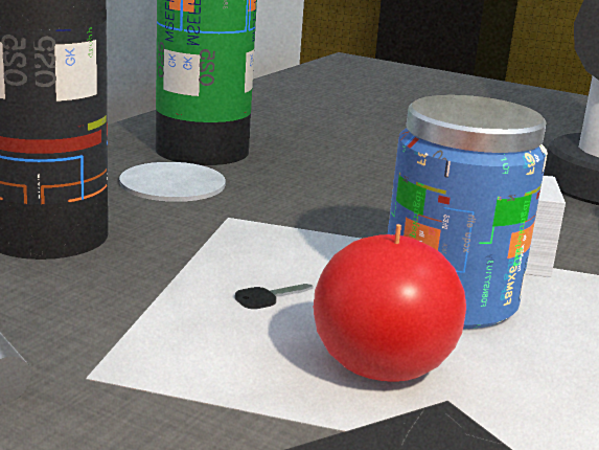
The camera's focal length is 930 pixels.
the coaster at (x=173, y=181) camera depth (centimetres) = 78
distance camera to the jar at (x=473, y=194) (centimetres) = 54
the spot at (x=420, y=428) camera distance (centimetres) = 41
distance from camera to the spot at (x=337, y=363) (centimetres) = 53
the spot at (x=572, y=96) distance from viewpoint (centimetres) = 119
est. distance the jar at (x=473, y=194) to the coaster at (x=173, y=181) (centimetres) = 32
true distance the spot at (x=351, y=279) to the spot at (x=420, y=428) (centimetres) = 10
closer to viewer the spot at (x=383, y=77) vs the spot at (x=351, y=279) = spot at (x=351, y=279)
